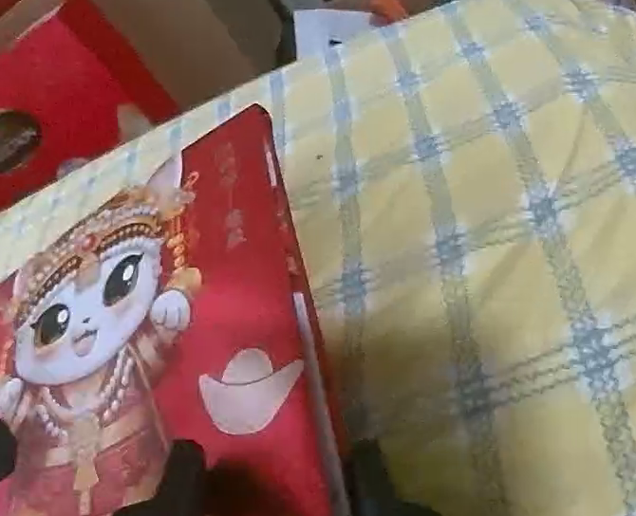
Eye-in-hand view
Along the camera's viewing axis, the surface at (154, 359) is 146 millimetres out.
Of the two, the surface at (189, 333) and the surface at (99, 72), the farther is the surface at (99, 72).
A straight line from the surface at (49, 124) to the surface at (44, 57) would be 89 millimetres long.
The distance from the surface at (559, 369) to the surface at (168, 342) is 105 millimetres.
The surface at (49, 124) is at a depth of 614 millimetres.
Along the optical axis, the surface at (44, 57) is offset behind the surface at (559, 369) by 404 millimetres.
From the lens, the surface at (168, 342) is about 147 millimetres away.
